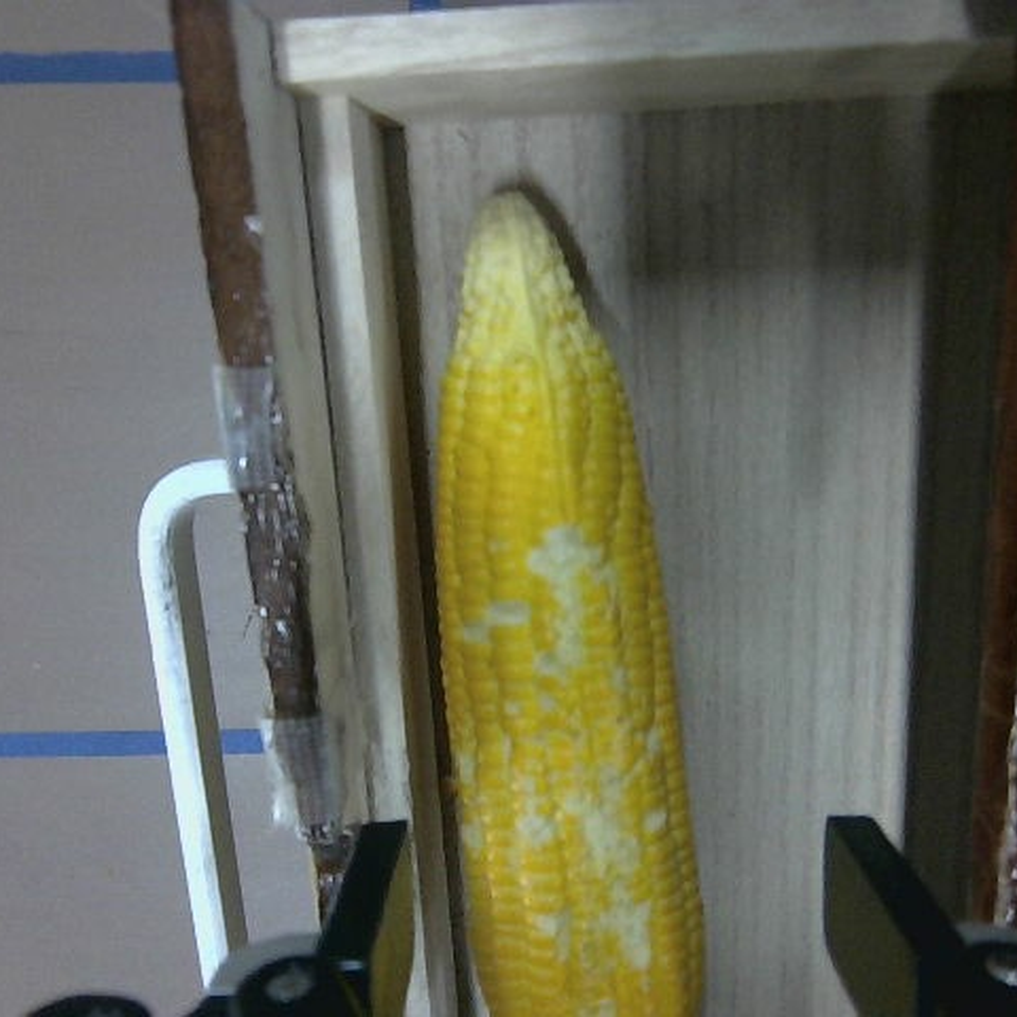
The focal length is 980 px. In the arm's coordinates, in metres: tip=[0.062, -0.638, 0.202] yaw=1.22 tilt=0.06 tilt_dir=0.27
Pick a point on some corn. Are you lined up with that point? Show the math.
Corn: pixel (558, 662)
Where the gripper would land: (594, 774)
Error right in the image ~ -0.007 m
Error up in the image ~ 0.024 m
Image right, in the arm's axes = (cos(yaw), sin(yaw)) = (cos(1.22), sin(1.22)) = (0.344, 0.939)
Image up, in the arm's axes = (-sin(yaw), cos(yaw)) = (-0.939, 0.344)
Move = error right * image right + error up * image up = -0.007 * (0.344, 0.939) + 0.024 * (-0.939, 0.344) = (-0.025, 0.002) m
New position = tip + move = (0.062, -0.638) + (-0.025, 0.002) = (0.037, -0.636) m
Distance to move = sqrt((-0.025)**2 + 0.002**2) = 0.025 m
Lined up (within 0.02 m)? 0.025 >= 0.02, so no
